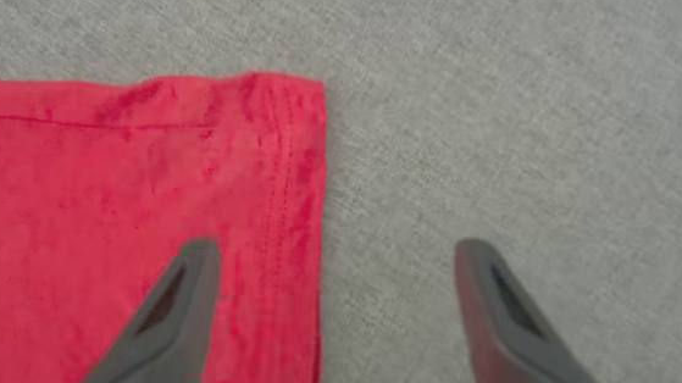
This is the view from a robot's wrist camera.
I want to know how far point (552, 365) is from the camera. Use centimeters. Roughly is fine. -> approx. 8 centimeters
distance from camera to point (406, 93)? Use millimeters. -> approx. 205 millimeters
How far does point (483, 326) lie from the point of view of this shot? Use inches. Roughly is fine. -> approx. 3 inches
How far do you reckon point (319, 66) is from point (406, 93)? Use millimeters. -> approx. 31 millimeters
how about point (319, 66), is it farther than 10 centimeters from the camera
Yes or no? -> yes
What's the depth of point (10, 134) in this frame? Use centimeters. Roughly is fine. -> approx. 18 centimeters
